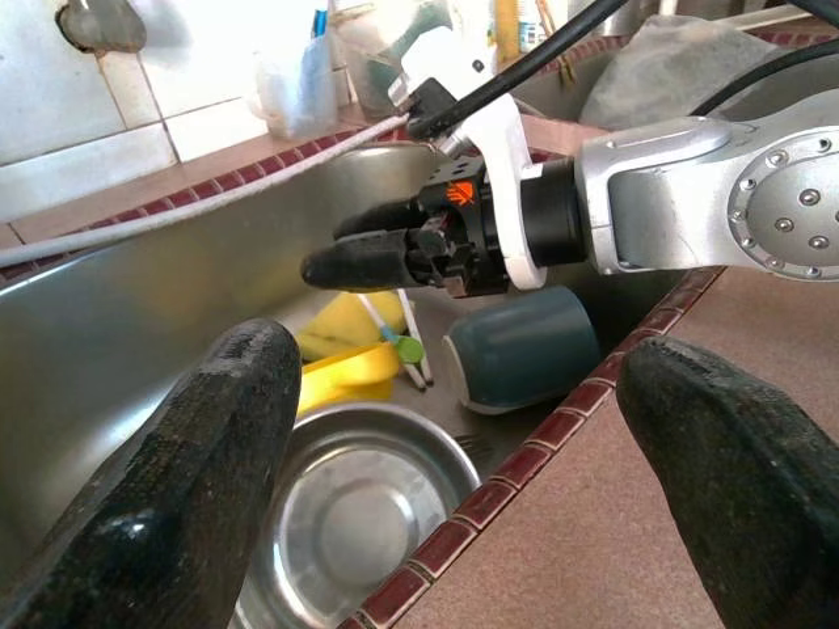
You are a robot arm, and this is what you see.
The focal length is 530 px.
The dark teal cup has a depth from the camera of 0.360 m.
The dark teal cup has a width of 0.095 m.
